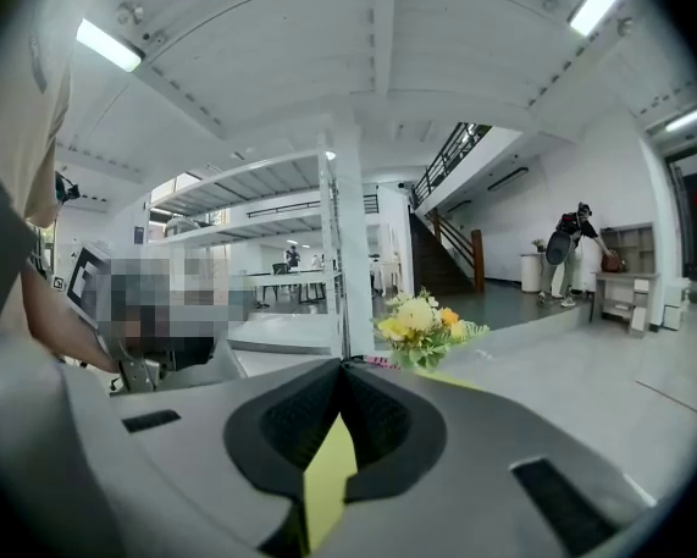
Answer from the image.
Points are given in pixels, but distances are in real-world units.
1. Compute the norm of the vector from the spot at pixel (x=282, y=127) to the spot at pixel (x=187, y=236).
4.9 feet.
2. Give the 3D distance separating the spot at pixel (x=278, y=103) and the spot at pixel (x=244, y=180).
3.6 feet.
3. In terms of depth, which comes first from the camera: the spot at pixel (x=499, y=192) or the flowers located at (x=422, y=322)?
The flowers located at (x=422, y=322).
